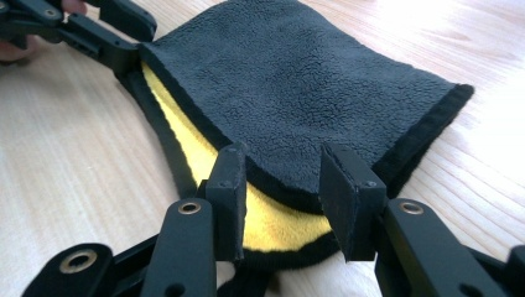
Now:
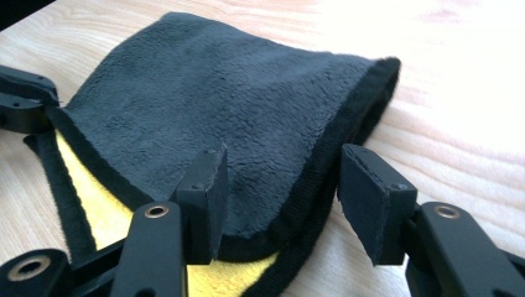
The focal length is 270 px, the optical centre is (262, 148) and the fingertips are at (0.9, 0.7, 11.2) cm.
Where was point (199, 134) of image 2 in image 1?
[288, 105]
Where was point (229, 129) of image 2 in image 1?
[319, 108]
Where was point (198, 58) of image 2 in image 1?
[292, 38]
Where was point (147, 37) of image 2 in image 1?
[246, 5]
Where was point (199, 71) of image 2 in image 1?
[295, 50]
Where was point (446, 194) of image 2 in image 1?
[481, 206]
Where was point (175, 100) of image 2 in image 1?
[264, 69]
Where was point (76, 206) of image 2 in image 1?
[172, 137]
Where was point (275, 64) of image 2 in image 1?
[364, 63]
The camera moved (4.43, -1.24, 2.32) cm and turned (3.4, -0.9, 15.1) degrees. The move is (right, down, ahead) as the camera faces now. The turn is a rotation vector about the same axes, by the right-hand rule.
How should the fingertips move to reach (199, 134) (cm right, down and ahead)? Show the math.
In image 1: (288, 105)
Lens distortion: small
With the camera's turn undone = (288, 105) rotated by (-3.4, 0.9, -15.1) degrees = (282, 115)
Parallax in x = 282 − 199 = 83 px
Pixels from centre = 282 − 262 = 20 px
Depth = (focal length × move right − pixels from centre × move ahead) / parallax = (270 × 4.43 − 20 × 2.32) / 83 = (1196.1 − 46.4) / 83 = 1149.7 / 83 = 13.9 cm
Right of the camera = (x − centre x) × depth / focal length = (199 − 262) × 13.9 / 270 = -3.2 cm
Down from the camera = (y − centre y) × depth / focal length = (134 − 148) × 13.9 / 270 = -0.7 cm
Offset = (right, down, depth) − fingertips = (-3.2, -0.7, 13.9) − (0.9, 0.7, 11.2) = (-4.1, -1.4, 2.7) cm
Is that point where the fingertips would close? no
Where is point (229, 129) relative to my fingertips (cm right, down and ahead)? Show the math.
In image 1: (319, 108)
Lens distortion: small
With the camera's turn undone = (319, 108) rotated by (-3.4, 0.9, -15.1) degrees = (313, 110)
Parallax in x = 313 − 229 = 84 px
Pixels from centre = 313 − 262 = 51 px
Depth = (focal length × move right − pixels from centre × move ahead) / parallax = (270 × 4.43 − 51 × 2.32) / 84 = (1196.1 − 118.32) / 84 = 1077.78 / 84 = 12.8 cm
Right of the camera = (x − centre x) × depth / focal length = (229 − 262) × 12.8 / 270 = -1.6 cm
Down from the camera = (y − centre y) × depth / focal length = (129 − 148) × 12.8 / 270 = -0.9 cm
Offset = (right, down, depth) − fingertips = (-1.6, -0.9, 12.8) − (0.9, 0.7, 11.2) = (-2.5, -1.6, 1.6) cm
Is that point where the fingertips would close? no
